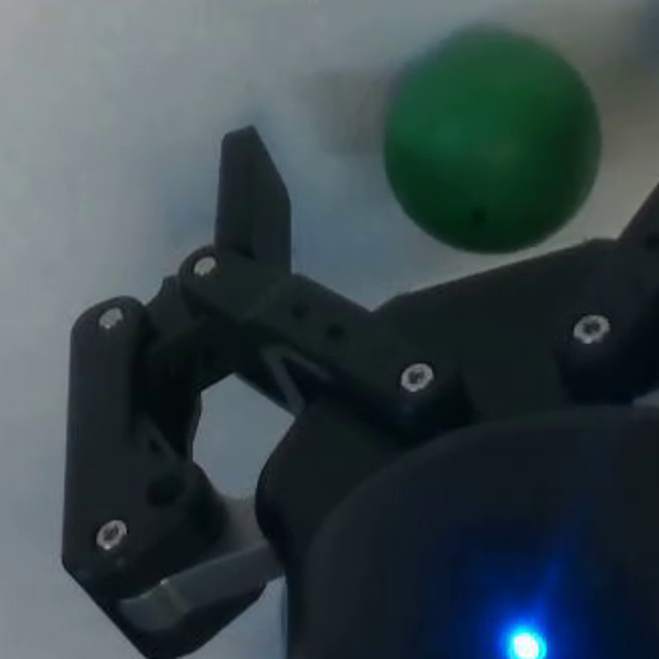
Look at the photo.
(1) How wide is the small green ball, for grasping purposes? No need to be exact.
Solution: I'd estimate 42 millimetres.
(2) What depth would a depth sensor at the camera report for the small green ball? No need to be exact.
Solution: Roughly 223 millimetres.
